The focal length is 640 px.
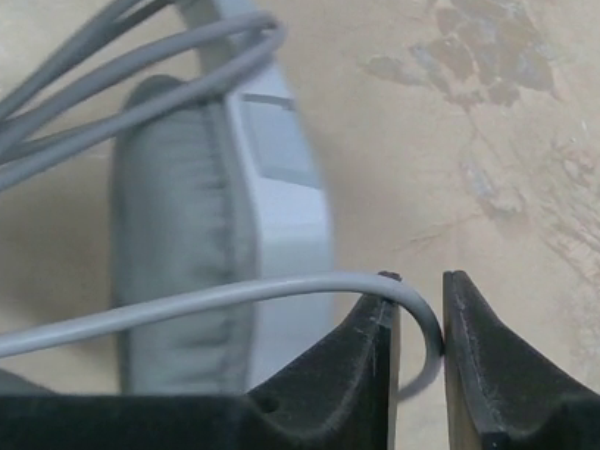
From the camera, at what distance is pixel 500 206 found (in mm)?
349

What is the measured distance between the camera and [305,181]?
0.507 feet

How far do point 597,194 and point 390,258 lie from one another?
0.453 ft

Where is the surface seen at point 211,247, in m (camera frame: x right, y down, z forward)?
(-0.019, 0.005, 0.146)

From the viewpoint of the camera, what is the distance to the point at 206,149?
0.512ft

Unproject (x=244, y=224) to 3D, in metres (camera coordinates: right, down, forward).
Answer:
(-0.011, 0.000, 0.145)

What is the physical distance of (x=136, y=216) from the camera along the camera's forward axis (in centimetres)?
15.7

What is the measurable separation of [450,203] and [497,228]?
0.105 ft

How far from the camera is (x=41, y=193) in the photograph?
1.020 feet

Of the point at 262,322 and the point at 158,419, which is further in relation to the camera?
the point at 262,322

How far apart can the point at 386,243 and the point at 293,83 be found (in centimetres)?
9.6

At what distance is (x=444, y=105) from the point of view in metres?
0.35

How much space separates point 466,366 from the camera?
8.6 cm

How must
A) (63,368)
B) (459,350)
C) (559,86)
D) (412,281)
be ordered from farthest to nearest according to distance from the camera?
(559,86) → (412,281) → (63,368) → (459,350)

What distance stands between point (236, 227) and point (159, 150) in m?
0.03

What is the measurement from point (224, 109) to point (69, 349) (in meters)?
0.19

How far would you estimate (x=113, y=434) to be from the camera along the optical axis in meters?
0.04

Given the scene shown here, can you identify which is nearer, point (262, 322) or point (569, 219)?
point (262, 322)

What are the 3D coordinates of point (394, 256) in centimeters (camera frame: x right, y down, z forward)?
(5.1, 1.7, 33.7)

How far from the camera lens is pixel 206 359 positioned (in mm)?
152

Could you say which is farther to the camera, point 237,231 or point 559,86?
point 559,86

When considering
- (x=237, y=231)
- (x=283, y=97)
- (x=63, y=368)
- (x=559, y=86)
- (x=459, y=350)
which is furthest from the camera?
(x=559, y=86)

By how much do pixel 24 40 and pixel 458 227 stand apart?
227mm
